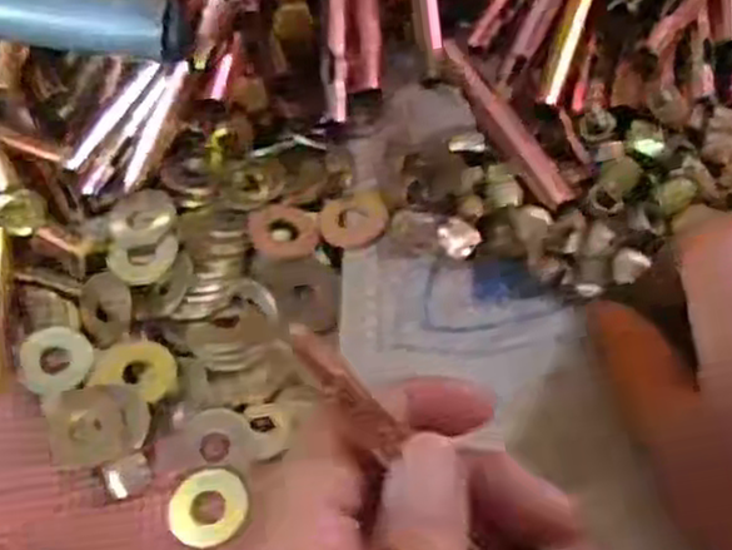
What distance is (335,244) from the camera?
0.330 m

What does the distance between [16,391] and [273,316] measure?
0.294 feet

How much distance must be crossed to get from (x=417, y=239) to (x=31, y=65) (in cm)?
16.1

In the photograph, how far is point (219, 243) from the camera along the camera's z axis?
32.9 centimetres

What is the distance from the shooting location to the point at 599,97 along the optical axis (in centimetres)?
34.3

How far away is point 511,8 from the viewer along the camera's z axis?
36.2 cm

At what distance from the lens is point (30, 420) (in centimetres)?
30.4

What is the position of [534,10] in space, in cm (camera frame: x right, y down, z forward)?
(6.5, -10.2, 36.1)

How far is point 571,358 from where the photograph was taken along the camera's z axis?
0.974ft

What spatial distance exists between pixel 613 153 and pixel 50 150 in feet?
0.682

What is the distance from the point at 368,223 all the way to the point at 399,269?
2.3 cm

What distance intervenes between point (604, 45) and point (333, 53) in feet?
0.338

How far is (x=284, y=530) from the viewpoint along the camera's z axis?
200 millimetres

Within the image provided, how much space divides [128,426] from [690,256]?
0.180 meters

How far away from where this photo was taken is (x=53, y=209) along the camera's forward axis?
35.0cm

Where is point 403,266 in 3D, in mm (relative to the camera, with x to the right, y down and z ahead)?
(13, -3, 323)

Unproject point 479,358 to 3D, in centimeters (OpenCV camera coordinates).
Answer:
(3.7, 2.7, 30.2)

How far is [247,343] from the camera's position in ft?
1.026
